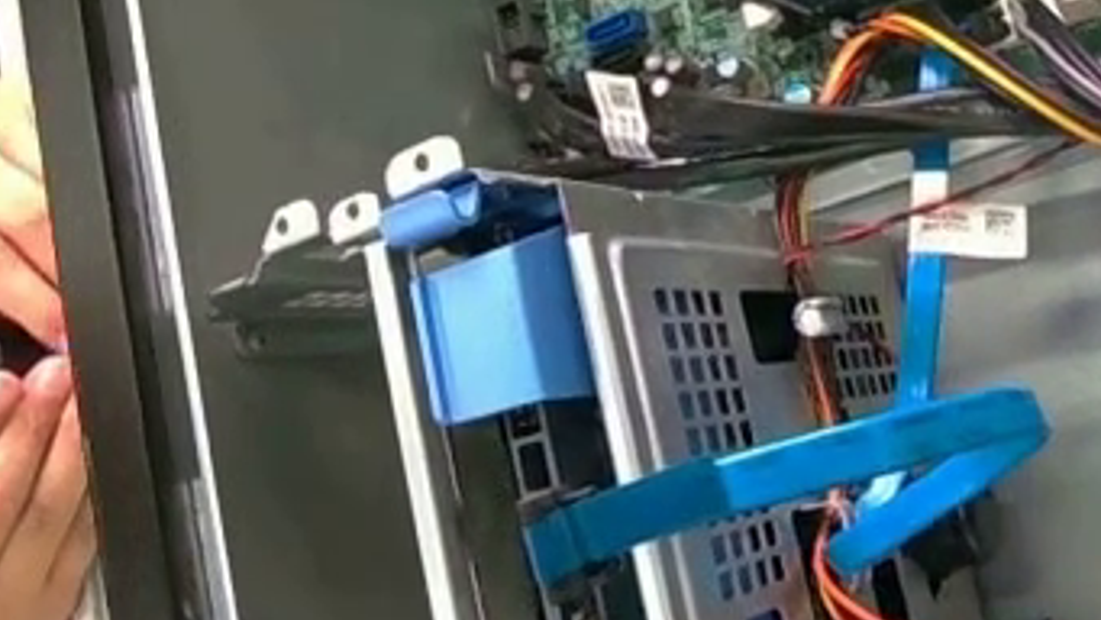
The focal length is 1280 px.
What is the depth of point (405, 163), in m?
0.22
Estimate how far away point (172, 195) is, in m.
0.24
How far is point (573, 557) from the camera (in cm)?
15.9
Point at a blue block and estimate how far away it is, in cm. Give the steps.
Location: (502, 318)
Opposite edges: (422, 345), (579, 311)
Size in pixels = sqrt((579 - 422)^2 + (345 - 311)^2) = 161 px
Real size ≈ 2.8 cm
Depth = focal length * real size / size in pixels = 1280 * 2.8 / 161 = 22.3 cm
